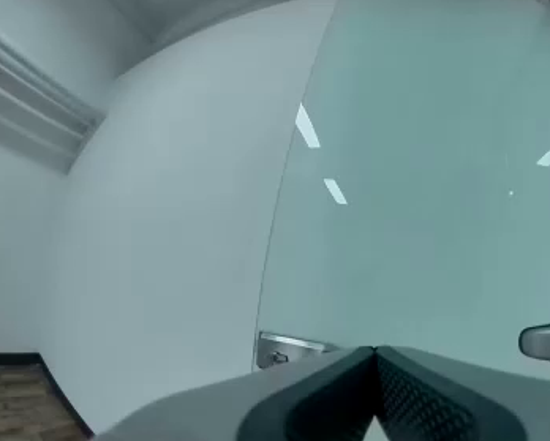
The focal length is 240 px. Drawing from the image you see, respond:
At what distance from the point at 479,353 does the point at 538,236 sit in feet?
0.795

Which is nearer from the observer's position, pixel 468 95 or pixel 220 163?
pixel 468 95

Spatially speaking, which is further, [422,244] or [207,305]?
[207,305]

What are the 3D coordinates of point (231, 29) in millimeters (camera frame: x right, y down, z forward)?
(-294, -976, 1111)

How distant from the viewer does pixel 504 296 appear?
0.874 ft

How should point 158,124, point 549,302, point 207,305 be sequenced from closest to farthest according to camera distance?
point 549,302
point 207,305
point 158,124

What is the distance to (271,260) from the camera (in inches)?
19.96

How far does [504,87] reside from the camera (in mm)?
325

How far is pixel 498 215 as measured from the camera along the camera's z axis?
299 mm

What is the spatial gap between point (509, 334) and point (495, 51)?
67.4 cm

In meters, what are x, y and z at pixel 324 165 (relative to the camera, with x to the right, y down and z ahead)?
(0.103, -0.121, 0.504)

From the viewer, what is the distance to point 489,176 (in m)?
0.322

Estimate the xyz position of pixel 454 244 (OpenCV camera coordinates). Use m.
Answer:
(0.309, 0.043, 0.336)

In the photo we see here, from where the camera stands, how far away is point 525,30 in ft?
0.996

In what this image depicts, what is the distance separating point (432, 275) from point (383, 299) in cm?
9.9

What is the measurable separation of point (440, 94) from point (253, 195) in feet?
1.624

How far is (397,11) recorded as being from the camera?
0.539 meters

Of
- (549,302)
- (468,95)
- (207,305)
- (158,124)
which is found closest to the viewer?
(549,302)

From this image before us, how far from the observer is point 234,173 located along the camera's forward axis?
0.642m

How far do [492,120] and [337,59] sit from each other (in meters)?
0.442

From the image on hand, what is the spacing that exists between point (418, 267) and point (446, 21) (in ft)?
2.332

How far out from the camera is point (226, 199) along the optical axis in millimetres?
630

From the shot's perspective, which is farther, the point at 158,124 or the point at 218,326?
the point at 158,124
